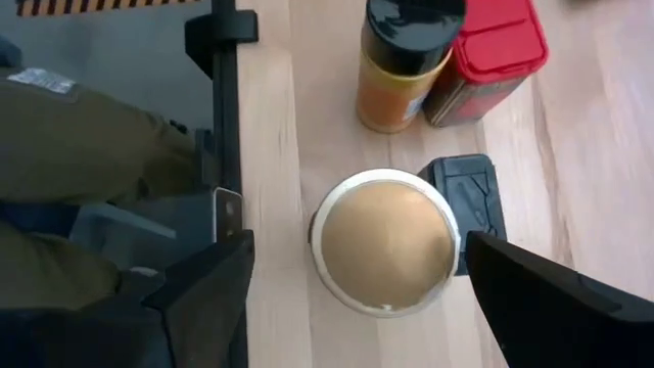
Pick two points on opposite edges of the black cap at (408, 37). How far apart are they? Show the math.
Physical size ≈ 4.2 cm
Opposite edges: (362, 37), (455, 37)
Size in pixels = 455 - 362 = 93 px
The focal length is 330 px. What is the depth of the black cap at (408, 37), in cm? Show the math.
Distance from the camera = focal length · physical size / size in pixels = 330 · 4.2 / 93 = 14.9 cm
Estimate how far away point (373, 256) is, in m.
0.130
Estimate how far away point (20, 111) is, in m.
0.462
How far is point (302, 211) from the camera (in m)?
0.245
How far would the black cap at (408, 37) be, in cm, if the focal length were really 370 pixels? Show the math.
Distance from the camera = focal length · physical size / size in pixels = 370 · 4.2 / 93 = 16.7 cm
